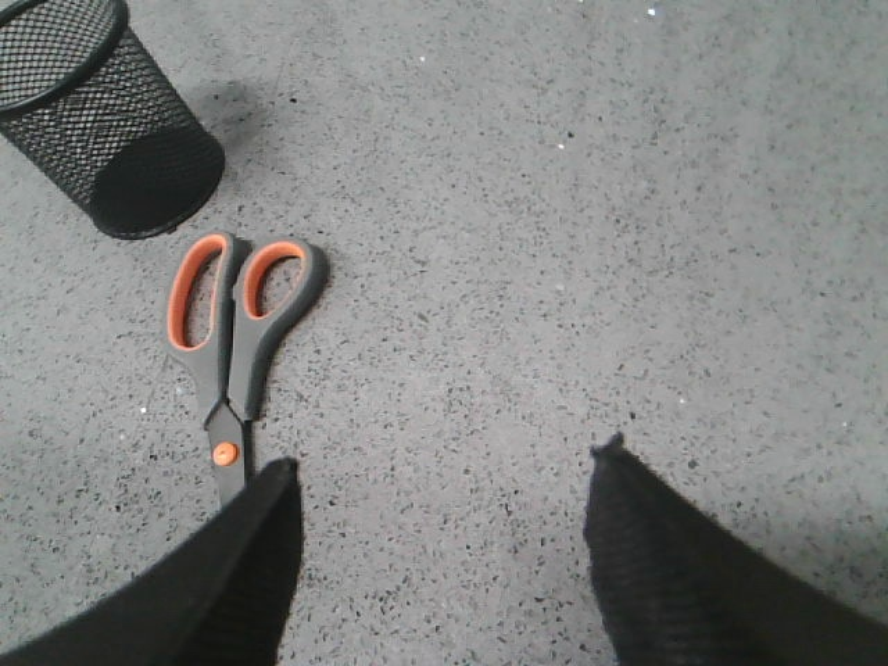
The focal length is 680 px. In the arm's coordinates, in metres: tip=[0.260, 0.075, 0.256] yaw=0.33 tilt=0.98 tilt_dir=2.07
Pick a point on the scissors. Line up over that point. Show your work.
Scissors: at (229, 361)
Spot straight below the gripper: (560, 635)
Gap right in the image ≈ -0.134 m
Gap up in the image ≈ 0.122 m
Image right, in the arm's axes = (cos(yaw), sin(yaw)) = (cos(0.33), sin(0.33)) = (0.946, 0.324)
Image up, in the arm's axes = (-sin(yaw), cos(yaw)) = (-0.324, 0.946)
Move = gap right × image right + gap up × image up = -0.134 × (0.946, 0.324) + 0.122 × (-0.324, 0.946) = (-0.166, 0.072) m
Target = tip + move = (0.260, 0.075) + (-0.166, 0.072) = (0.094, 0.147) m
Length of the move = √((-0.166)² + 0.072²) = 0.181 m
Lined up before the move (within 0.02 m)? 0.181 ≥ 0.02, so no
